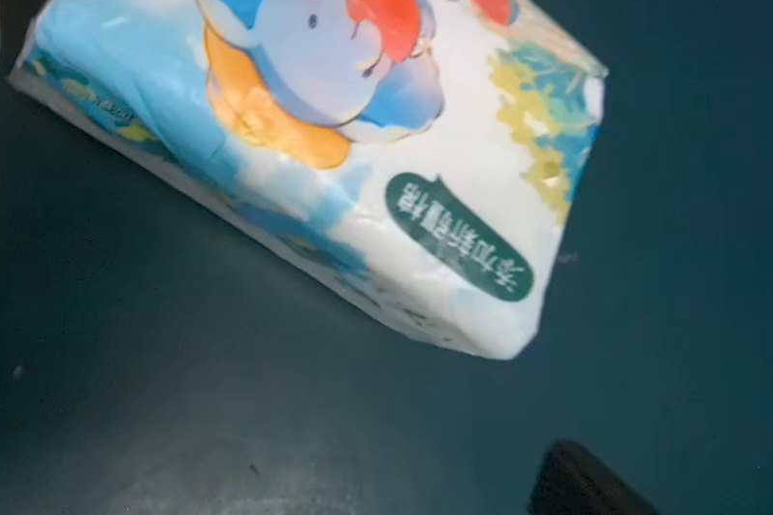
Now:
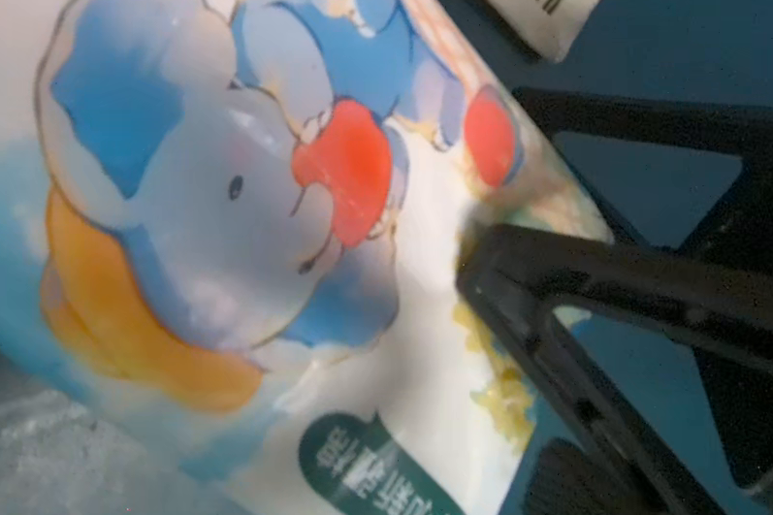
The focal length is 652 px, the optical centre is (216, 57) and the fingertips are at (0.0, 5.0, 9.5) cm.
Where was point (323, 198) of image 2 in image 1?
[372, 28]
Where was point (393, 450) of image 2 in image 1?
[456, 204]
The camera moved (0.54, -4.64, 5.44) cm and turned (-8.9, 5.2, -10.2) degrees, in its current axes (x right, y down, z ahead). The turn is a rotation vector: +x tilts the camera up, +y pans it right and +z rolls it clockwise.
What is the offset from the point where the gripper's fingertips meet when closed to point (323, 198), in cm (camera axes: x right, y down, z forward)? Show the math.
Same point in image 1: (372, 28)
Lens distortion: small
Corrected for the turn = (372, 28) rotated by (8.9, -5.2, 10.2) degrees = (324, -50)
Disparity in y = -50 - 198 = -248 px
Pixels from centre = -50 - 57 = -107 px
Depth = (focal length * move down - pixels from centre * move ahead) / disparity = (652 * (-4.64) - (-107) * 5.44) / (-248) = (-3025.28 - (-582.08)) / (-248) = -2443.2 / (-248) = 9.9 cm
Right of the camera = (x - centre x) * depth / focal length = (323 - 216) * 9.9 / 652 = 1.6 cm
Down from the camera = (y - centre y) * depth / focal length = (198 - 57) * 9.9 / 652 = 2.1 cm
Offset = (right, down, depth) - fingertips = (1.6, 2.1, 9.9) - (0.0, 5.0, 9.5) = (1.6, -2.9, 0.4) cm
Between the fingers? no
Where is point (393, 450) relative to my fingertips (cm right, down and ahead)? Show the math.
Same point in image 1: (456, 204)
Lens distortion: small
Corrected for the turn = (456, 204) rotated by (8.9, -5.2, 10.2) degrees = (366, 131)
Disparity in y = 131 - 450 = -319 px
Pixels from centre = 131 - 57 = 74 px
Depth = (focal length * move down - pixels from centre * move ahead) / disparity = (652 * (-4.64) - 74 * 5.44) / (-319) = (-3025.28 - 402.56) / (-319) = -3427.84 / (-319) = 10.7 cm
Right of the camera ≈ 2.9 cm
Down from the camera ≈ 6.0 cm
Offset = (right, down, depth) - fingertips = (2.9, 6.0, 10.7) - (0.0, 5.0, 9.5) = (2.9, 1.0, 1.2) cm
Between the fingers? maybe
